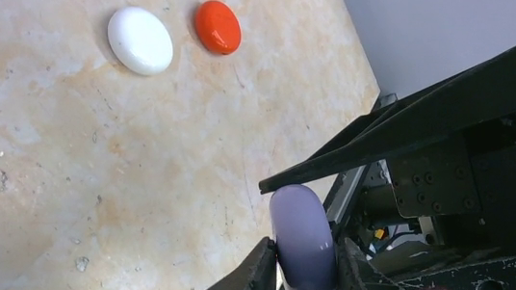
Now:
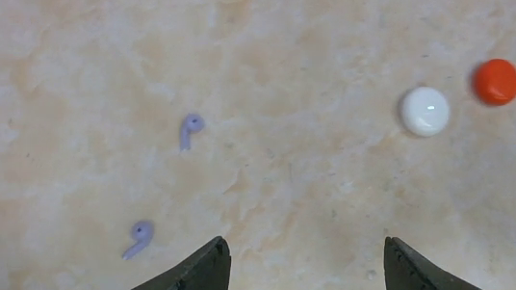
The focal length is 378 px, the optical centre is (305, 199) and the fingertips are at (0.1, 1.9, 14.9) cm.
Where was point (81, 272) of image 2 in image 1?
out of view
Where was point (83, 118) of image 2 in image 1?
out of view
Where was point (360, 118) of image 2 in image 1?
[43, 31]
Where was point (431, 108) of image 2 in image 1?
[152, 40]
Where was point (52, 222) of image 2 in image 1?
out of view
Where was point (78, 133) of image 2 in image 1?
out of view
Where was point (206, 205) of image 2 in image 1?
out of view
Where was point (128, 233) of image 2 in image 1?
out of view
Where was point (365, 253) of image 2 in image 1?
[70, 234]
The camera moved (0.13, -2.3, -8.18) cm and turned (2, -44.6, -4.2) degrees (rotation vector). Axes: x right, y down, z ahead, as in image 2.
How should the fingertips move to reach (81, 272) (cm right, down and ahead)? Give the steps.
Match in image 1: out of view, so can't triangulate
Depth by eye ≈ 30.2 cm
Right of the camera ≈ -18.1 cm
Down from the camera ≈ 5.9 cm
Offset = (right, down, depth) - fingertips = (-18.1, 5.9, 30.2) - (0.1, 1.9, 14.9) = (-18.2, 4.0, 15.3) cm
Between the fingers? no
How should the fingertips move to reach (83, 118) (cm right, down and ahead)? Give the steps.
Match in image 1: out of view, so can't triangulate
Depth by eye ≈ 31.7 cm
Right of the camera ≈ -18.9 cm
Down from the camera ≈ -6.8 cm
Offset = (right, down, depth) - fingertips = (-18.9, -6.8, 31.7) - (0.1, 1.9, 14.9) = (-19.0, -8.7, 16.8) cm
Between the fingers? no
